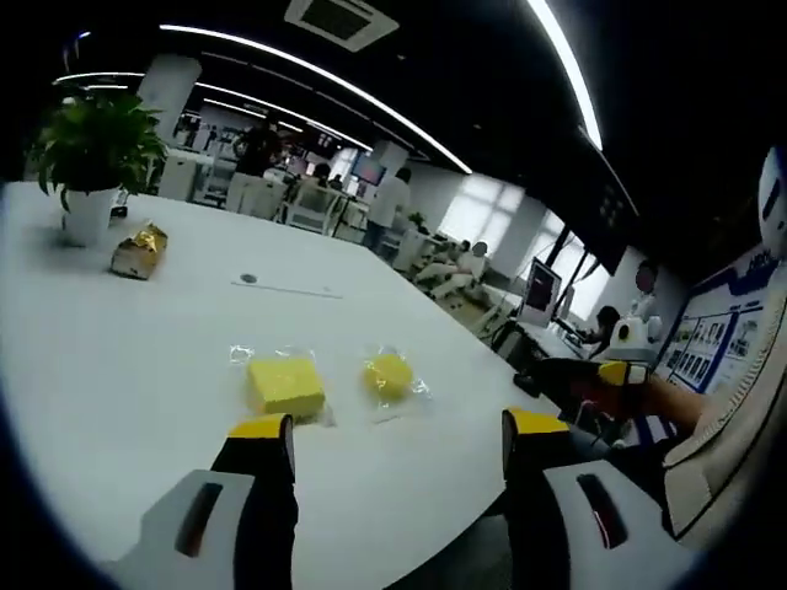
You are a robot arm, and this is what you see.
Question: how wide is the small yellow silicone block at pixel 386,375, more than 20 cm?
Answer: no

Question: Need depth of the small yellow silicone block at pixel 386,375 from the camera.
Answer: about 39.5 cm

